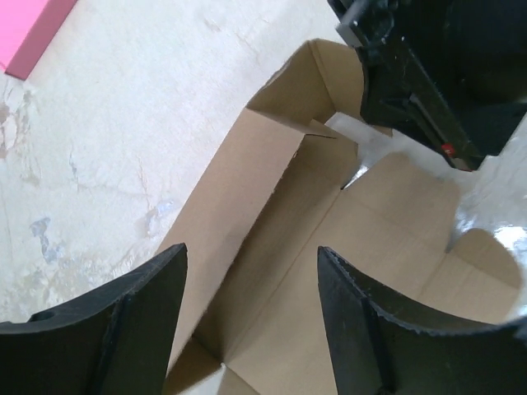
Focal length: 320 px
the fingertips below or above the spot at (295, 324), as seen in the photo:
above
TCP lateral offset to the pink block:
left by 27.0 cm
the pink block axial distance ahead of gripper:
32.6 cm
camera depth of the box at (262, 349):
27.6 cm
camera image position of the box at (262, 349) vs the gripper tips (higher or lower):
lower
